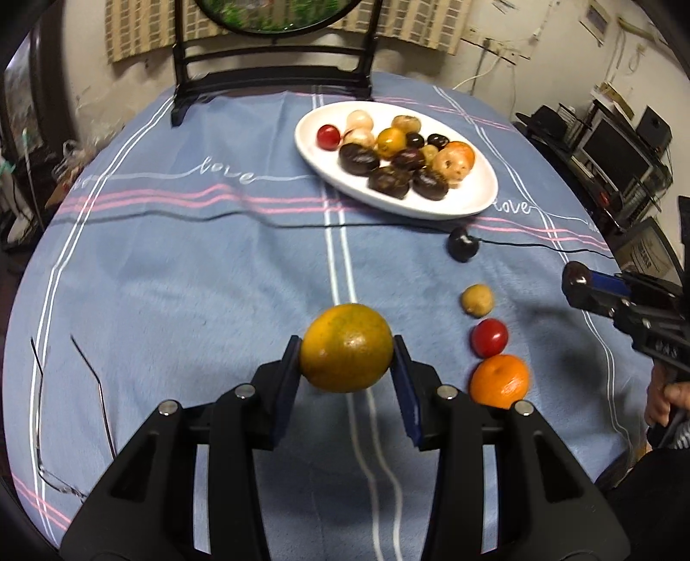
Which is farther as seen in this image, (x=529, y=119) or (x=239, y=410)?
(x=529, y=119)

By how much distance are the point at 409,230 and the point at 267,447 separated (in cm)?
22.7

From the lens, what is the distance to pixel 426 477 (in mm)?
130

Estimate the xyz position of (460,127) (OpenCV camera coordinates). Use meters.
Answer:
(0.219, -0.277, 0.411)

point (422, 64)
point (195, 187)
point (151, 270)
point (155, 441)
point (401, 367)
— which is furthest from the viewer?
point (422, 64)

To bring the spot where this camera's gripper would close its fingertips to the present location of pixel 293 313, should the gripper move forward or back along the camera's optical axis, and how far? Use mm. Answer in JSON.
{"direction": "forward", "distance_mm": 56}

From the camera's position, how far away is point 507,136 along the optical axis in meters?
0.44

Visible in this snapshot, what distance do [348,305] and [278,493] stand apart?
4.90 inches

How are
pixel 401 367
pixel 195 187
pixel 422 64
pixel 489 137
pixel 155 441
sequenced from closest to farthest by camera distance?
pixel 155 441 → pixel 401 367 → pixel 195 187 → pixel 489 137 → pixel 422 64

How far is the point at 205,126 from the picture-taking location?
31.3 cm

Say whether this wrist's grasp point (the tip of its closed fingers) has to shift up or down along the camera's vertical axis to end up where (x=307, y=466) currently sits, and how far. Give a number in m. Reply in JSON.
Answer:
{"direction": "down", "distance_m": 0.081}

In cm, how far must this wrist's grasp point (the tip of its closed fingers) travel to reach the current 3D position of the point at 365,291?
8.4

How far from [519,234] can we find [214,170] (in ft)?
1.21

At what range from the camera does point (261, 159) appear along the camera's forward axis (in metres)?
0.28

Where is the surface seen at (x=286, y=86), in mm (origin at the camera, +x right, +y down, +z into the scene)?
(-115, -373, 426)

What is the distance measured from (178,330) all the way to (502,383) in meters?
0.23

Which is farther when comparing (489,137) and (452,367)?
(489,137)

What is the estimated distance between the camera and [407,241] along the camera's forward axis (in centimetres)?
24.4

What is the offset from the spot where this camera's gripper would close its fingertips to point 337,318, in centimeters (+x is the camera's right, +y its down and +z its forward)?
(-0.3, -1.7, -2.3)

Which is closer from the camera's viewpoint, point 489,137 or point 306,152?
point 306,152

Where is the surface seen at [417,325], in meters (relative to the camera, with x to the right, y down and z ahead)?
(0.057, 0.040, 0.199)

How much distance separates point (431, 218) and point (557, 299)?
0.18m

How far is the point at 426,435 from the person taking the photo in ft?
0.21

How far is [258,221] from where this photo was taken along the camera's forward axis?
223mm

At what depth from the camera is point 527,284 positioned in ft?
0.78

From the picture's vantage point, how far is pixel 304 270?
0.690 feet
